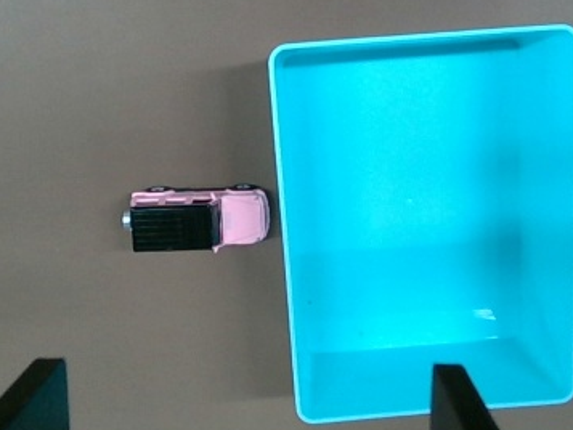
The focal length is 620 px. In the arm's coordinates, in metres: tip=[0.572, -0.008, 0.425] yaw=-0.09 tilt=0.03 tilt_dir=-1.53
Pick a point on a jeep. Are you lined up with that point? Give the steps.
Jeep: at (196, 222)
Going straight down, the gripper lands at: (276, 162)
Offset right in the picture ≈ -0.073 m
Offset up in the picture ≈ -0.061 m
Picture right, in the arm's axes = (cos(yaw), sin(yaw)) = (cos(-0.09), sin(-0.09)) = (0.996, -0.090)
Picture up, in the arm's axes = (-sin(yaw), cos(yaw)) = (0.090, 0.996)
Move = offset right * picture right + offset up * picture up = -0.073 * (0.996, -0.090) + (-0.061) * (0.090, 0.996) = (-0.078, -0.054) m
New position = tip + move = (0.572, -0.008) + (-0.078, -0.054) = (0.494, -0.062) m
Distance to move = sqrt((-0.078)^2 + (-0.054)^2) = 0.095 m
Lined up (within 0.02 m)? 0.095 >= 0.02, so no
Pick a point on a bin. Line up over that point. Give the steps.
Bin: at (421, 39)
Going straight down, the gripper lands at: (276, 162)
Offset right in the picture ≈ 0.115 m
Offset up in the picture ≈ 0.095 m
Picture right, in the arm's axes = (cos(yaw), sin(yaw)) = (cos(-0.09), sin(-0.09)) = (0.996, -0.090)
Picture up, in the arm's axes = (-sin(yaw), cos(yaw)) = (0.090, 0.996)
Move = offset right * picture right + offset up * picture up = 0.115 * (0.996, -0.090) + 0.095 * (0.090, 0.996) = (0.123, 0.084) m
New position = tip + move = (0.572, -0.008) + (0.123, 0.084) = (0.695, 0.076) m
Distance to move = sqrt(0.123^2 + 0.084^2) = 0.149 m
Lined up to begin with (within 0.02 m)? 0.149 >= 0.02, so no
